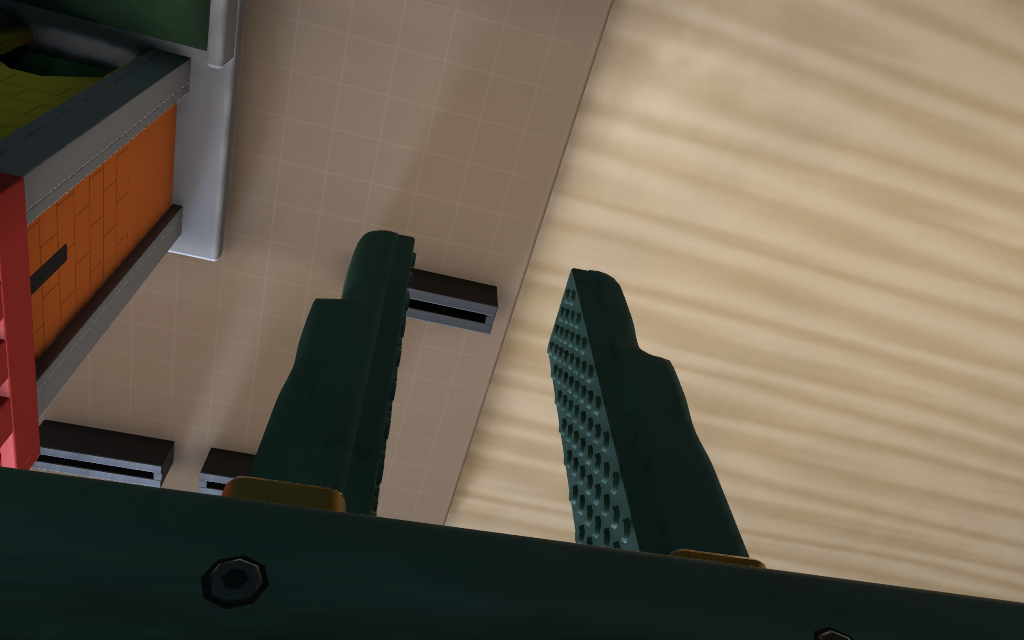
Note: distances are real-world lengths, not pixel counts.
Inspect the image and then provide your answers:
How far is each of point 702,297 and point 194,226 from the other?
0.812 feet

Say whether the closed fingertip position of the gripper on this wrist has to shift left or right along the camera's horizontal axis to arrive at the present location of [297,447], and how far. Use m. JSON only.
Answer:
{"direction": "left", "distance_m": 0.020}

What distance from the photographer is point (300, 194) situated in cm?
33.6

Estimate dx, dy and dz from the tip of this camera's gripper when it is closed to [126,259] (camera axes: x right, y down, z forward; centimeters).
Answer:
(-13.7, -1.7, 12.5)

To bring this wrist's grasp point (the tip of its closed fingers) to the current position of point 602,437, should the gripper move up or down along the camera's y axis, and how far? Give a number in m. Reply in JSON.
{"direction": "down", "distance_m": 0.022}

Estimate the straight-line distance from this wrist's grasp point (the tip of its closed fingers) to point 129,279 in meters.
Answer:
0.182

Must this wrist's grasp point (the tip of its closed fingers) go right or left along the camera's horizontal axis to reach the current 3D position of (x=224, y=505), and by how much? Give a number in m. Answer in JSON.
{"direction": "left", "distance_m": 0.018}

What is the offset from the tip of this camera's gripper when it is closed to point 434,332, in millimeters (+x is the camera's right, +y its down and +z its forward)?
(-34, 12, 225)

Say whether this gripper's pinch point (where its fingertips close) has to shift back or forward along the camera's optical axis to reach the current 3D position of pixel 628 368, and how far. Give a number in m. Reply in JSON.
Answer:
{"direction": "back", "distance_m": 0.033}

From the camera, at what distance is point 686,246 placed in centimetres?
37.2

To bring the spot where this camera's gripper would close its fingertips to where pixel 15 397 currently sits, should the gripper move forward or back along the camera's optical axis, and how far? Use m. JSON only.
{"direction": "forward", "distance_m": 0.040}

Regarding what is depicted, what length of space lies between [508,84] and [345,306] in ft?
0.730

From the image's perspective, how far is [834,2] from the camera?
31.5 centimetres

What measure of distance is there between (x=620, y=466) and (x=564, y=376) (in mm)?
38

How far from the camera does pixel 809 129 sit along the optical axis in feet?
1.128

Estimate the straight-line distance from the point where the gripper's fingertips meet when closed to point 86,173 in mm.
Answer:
140

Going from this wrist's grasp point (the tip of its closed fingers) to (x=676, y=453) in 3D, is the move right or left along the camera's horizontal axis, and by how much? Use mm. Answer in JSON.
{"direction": "right", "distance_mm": 28}

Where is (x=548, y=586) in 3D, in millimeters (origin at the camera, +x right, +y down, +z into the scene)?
(3, 22, 63)

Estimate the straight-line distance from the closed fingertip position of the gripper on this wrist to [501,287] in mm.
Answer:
213

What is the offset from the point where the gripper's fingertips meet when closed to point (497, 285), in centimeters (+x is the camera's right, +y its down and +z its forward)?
(-0.1, -1.2, 21.2)
